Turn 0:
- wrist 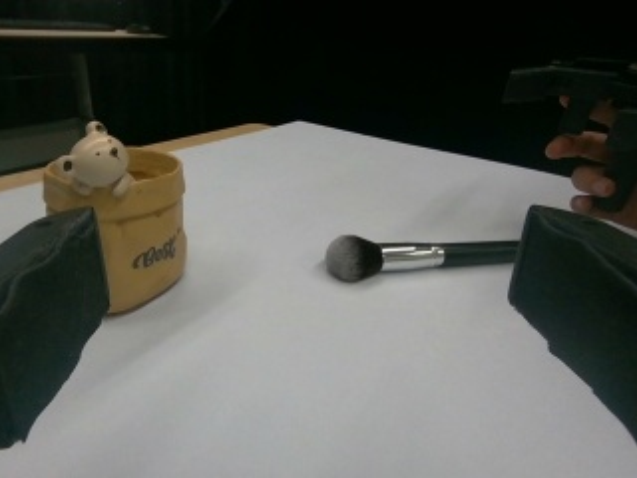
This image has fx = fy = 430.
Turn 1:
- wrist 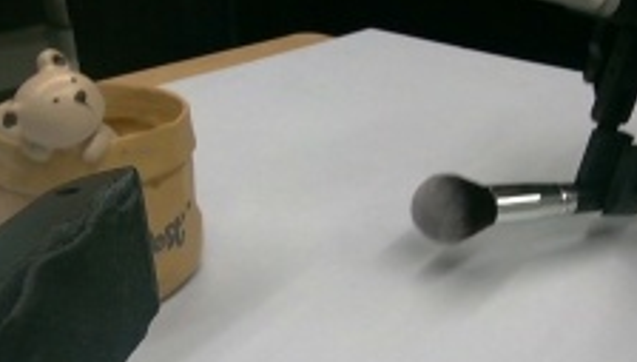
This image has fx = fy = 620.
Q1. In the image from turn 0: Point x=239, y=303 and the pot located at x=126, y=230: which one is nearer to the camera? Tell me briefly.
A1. The pot located at x=126, y=230 is nearer.

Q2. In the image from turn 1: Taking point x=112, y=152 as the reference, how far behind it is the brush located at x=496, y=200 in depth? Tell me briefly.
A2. Looks like 52mm.

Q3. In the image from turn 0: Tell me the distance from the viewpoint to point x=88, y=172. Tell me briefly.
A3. 194mm, roughly.

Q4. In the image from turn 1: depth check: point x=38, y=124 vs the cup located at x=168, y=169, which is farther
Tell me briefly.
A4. The cup located at x=168, y=169 lies farther out.

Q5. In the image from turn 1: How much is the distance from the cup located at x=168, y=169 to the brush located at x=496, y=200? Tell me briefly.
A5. Around 144mm, point to point.

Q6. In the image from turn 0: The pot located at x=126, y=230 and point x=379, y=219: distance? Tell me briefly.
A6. ~242mm

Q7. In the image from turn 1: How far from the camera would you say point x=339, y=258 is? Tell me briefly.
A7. I'd say 302mm.

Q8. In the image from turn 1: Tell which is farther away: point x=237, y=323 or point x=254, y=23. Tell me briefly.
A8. The more distant is point x=254, y=23.

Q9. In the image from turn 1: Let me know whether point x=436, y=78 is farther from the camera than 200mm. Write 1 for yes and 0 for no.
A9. 1

